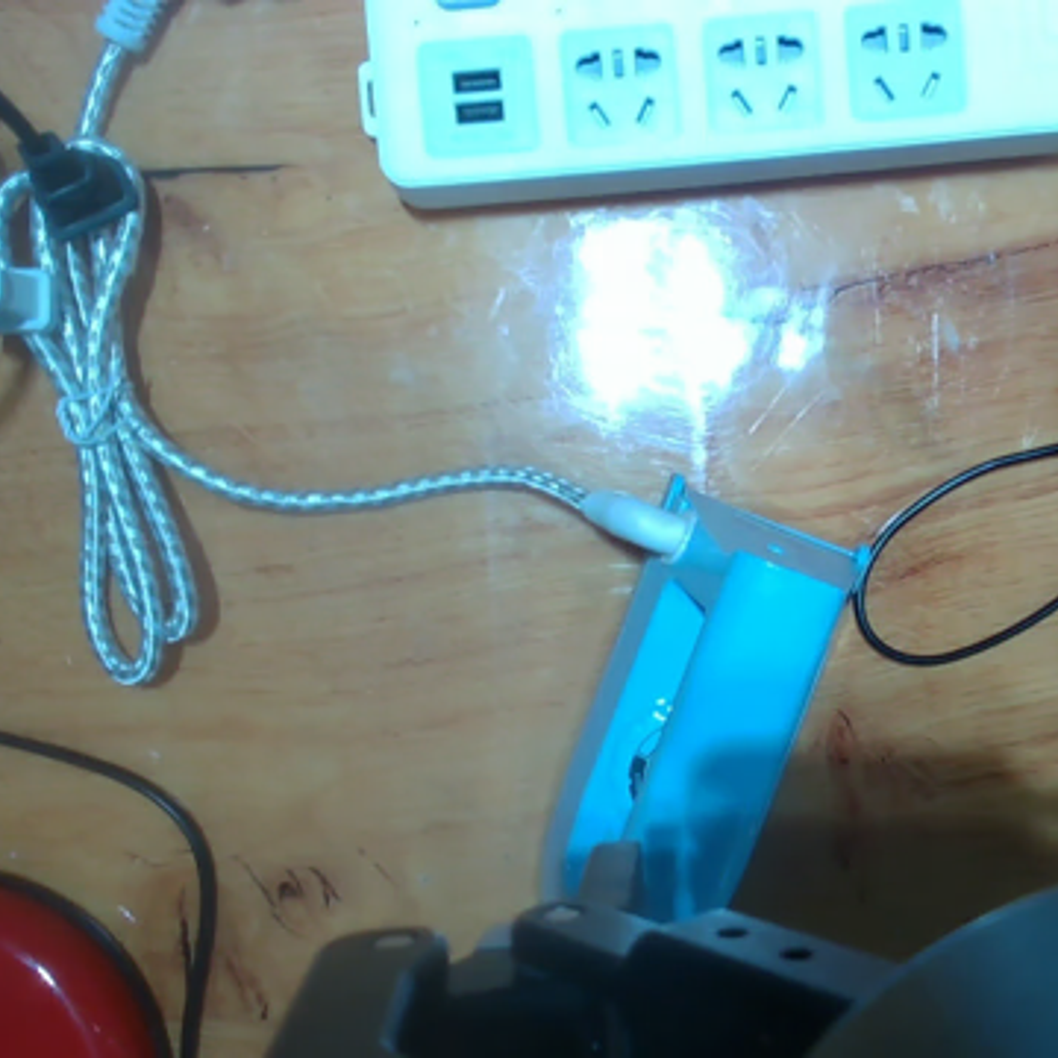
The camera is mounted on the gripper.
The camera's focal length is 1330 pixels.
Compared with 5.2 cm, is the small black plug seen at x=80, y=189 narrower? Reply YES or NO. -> YES
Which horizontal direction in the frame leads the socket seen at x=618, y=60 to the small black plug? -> left
